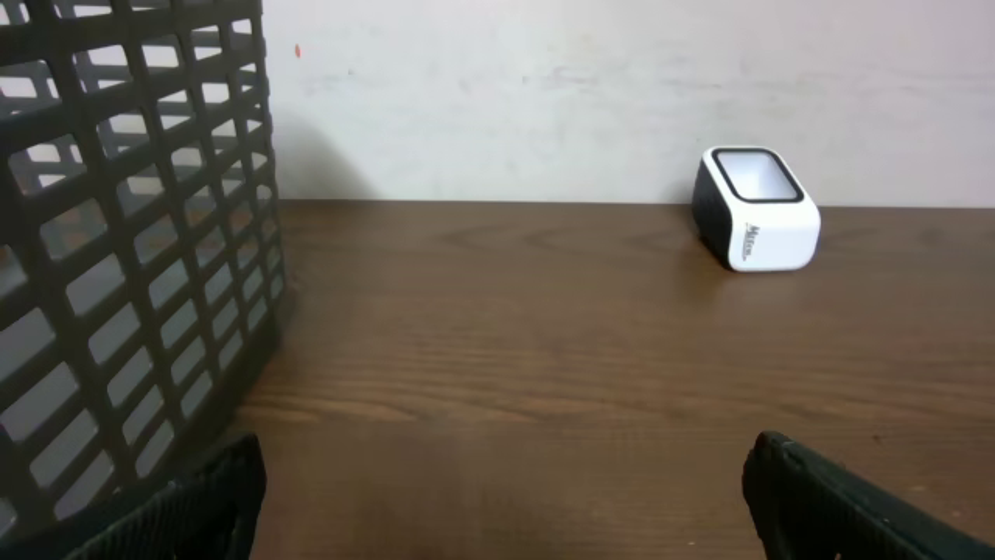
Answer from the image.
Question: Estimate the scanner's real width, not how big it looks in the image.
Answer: 12.2 centimeters

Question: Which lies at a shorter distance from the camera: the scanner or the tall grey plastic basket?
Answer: the tall grey plastic basket

